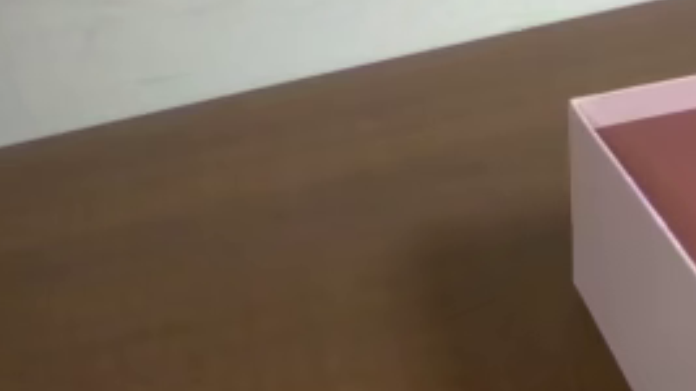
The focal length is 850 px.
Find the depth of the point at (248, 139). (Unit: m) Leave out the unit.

0.555

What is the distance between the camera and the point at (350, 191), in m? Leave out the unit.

0.479

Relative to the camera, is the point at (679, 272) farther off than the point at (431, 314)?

No.

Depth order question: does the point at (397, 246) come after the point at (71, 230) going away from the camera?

No.

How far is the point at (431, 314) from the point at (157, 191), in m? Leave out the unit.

0.213

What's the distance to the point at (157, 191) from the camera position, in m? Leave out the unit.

0.516

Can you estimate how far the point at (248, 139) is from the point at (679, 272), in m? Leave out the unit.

0.352

